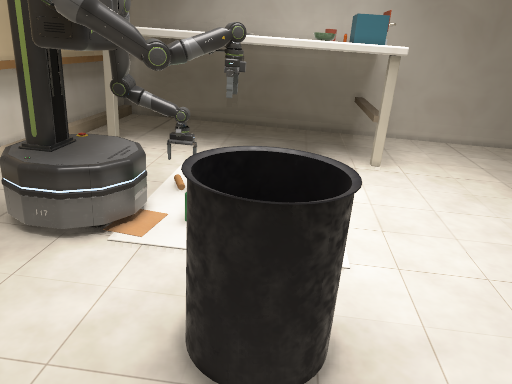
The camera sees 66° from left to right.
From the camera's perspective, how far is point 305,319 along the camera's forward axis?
80.3cm

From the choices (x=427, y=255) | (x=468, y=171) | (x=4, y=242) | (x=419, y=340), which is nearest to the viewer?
(x=419, y=340)

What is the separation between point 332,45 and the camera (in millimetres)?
2302

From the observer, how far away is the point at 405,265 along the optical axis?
55.11 inches

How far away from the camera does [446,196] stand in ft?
6.937

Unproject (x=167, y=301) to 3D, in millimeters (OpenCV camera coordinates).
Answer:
(-249, 308, 1117)

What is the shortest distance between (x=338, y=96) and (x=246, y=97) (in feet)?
2.581

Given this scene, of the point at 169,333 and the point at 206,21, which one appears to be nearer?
the point at 169,333

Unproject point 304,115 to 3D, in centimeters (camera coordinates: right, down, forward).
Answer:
(42.2, -66.5, 344.7)

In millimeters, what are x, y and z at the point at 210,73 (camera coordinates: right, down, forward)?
(-391, -1019, 3409)

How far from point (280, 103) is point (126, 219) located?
2191 mm

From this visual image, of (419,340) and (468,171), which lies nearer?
(419,340)

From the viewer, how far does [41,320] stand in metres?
1.009

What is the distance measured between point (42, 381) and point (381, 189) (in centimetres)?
177.8

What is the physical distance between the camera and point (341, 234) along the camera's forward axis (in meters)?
0.791

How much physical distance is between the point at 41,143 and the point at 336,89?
247.4 cm

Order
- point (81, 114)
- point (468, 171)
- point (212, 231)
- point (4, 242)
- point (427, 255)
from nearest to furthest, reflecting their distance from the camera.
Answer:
point (212, 231) → point (4, 242) → point (427, 255) → point (468, 171) → point (81, 114)

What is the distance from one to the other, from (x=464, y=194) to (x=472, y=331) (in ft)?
4.142

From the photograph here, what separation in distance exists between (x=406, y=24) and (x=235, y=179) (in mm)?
2749

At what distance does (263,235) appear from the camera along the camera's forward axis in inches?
28.04

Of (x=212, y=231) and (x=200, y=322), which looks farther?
(x=200, y=322)

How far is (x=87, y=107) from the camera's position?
2.959 m

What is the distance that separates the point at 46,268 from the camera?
1.226m
